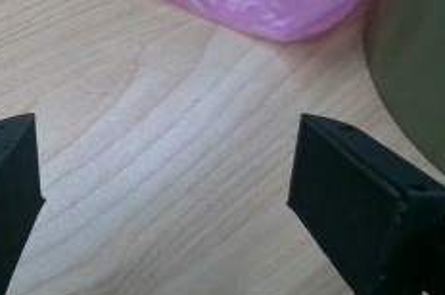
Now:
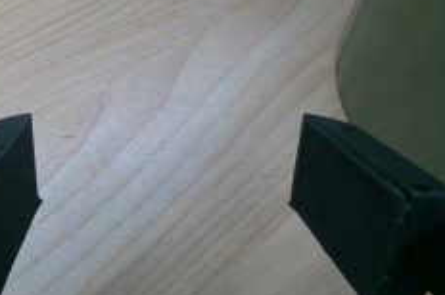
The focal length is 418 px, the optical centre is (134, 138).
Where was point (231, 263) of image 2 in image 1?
[259, 211]
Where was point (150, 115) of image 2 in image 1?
[182, 77]
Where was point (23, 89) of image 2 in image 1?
[61, 50]
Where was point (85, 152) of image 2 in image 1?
[120, 108]
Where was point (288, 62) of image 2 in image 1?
[316, 33]
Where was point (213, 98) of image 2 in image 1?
[243, 63]
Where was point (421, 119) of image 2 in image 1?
out of view
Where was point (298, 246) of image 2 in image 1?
hidden
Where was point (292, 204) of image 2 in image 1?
on the gripper
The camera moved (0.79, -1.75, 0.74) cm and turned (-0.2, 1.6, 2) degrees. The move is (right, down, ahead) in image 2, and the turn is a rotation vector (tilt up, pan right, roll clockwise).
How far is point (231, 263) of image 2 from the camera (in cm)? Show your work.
Same point in image 1: (259, 211)
Lens distortion: small
Corrected for the turn = (259, 211) rotated by (0.2, -1.6, -2) degrees = (249, 205)
Shift in y = 205 - 263 = -58 px
Pixels from centre = 205 - 138 = 67 px
Depth = (focal length × move down - pixels from centre × move ahead) / shift = (418 × (-1.75) - 67 × 0.74) / (-58) = (-731.5 - 49.58) / (-58) = -781.08 / (-58) = 13.5 cm
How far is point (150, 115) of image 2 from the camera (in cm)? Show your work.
Same point in image 1: (182, 77)
Lens distortion: small
Corrected for the turn = (182, 77) rotated by (0.2, -1.6, -2) degrees = (168, 74)
Shift in y = 74 - 115 = -41 px
Pixels from centre = 74 - 138 = -64 px
Depth = (focal length × move down - pixels from centre × move ahead) / shift = (418 × (-1.75) - (-64) × 0.74) / (-41) = (-731.5 - (-47.36)) / (-41) = -684.14 / (-41) = 16.7 cm
